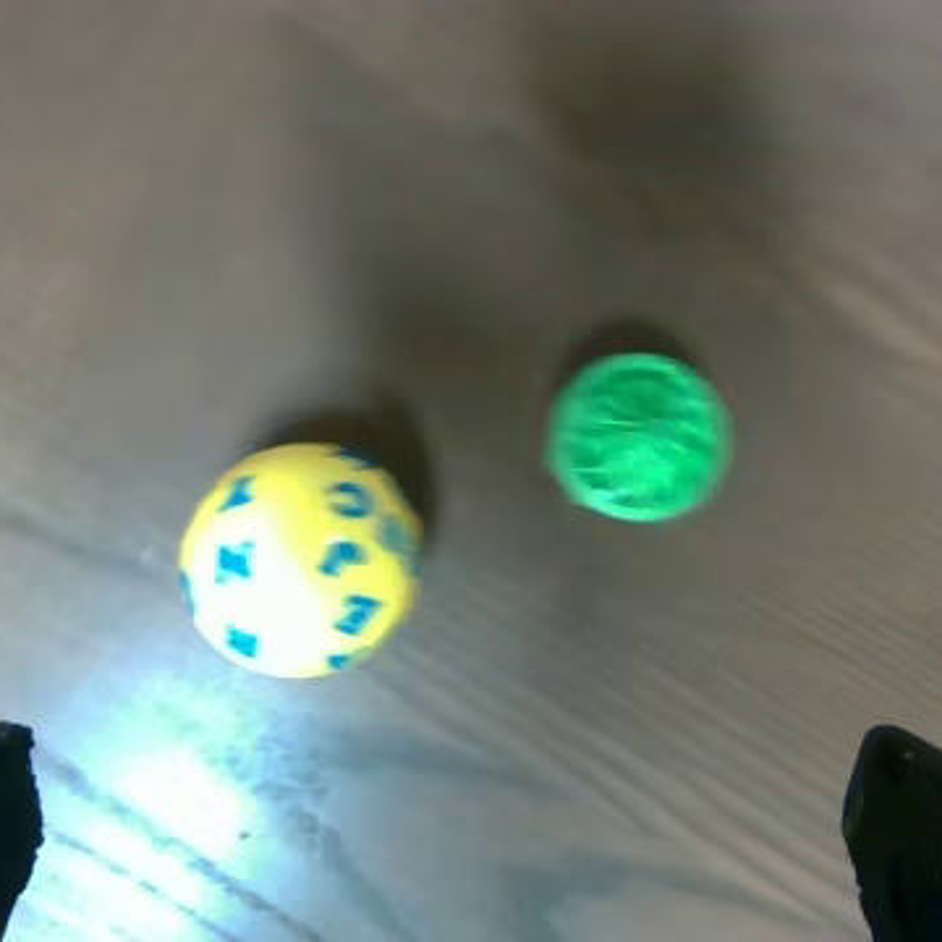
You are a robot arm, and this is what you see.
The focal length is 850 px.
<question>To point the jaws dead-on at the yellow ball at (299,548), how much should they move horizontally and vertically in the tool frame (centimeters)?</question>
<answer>3.3 to the left, 3.9 down</answer>
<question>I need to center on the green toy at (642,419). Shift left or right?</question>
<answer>right</answer>
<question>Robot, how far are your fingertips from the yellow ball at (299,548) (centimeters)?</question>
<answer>12.5</answer>
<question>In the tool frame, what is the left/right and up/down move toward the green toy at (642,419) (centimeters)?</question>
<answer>6.5 to the right, 2.8 down</answer>
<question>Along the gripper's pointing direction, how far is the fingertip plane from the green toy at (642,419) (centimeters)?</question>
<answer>17.0</answer>
